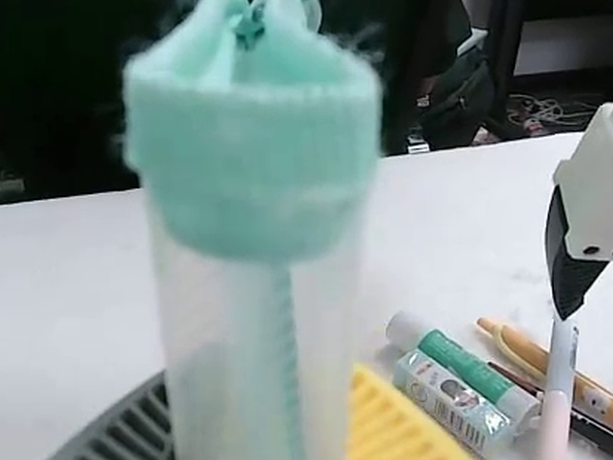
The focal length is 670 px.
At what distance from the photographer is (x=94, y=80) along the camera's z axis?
0.63 metres

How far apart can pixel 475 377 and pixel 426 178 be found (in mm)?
197

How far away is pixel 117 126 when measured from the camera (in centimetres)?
65.7

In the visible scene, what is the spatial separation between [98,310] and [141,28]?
31.2 cm

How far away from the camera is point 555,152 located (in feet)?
1.63

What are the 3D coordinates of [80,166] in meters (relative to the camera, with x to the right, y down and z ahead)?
(-0.242, -0.068, 0.712)

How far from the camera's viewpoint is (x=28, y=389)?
30.9 cm

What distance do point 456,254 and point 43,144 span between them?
49.6 centimetres

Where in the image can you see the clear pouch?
(257, 339)

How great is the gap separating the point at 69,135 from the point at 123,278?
36.5cm

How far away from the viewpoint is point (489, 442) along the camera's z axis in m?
0.28

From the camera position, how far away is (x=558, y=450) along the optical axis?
0.891ft

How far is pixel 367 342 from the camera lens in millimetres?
334

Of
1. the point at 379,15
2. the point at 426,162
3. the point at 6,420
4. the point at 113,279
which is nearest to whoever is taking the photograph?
the point at 6,420

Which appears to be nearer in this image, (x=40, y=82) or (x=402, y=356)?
(x=402, y=356)

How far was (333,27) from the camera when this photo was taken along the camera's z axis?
62.6 cm

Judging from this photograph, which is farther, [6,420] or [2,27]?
[2,27]

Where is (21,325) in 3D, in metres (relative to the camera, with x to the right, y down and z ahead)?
(-0.150, 0.050, 0.346)
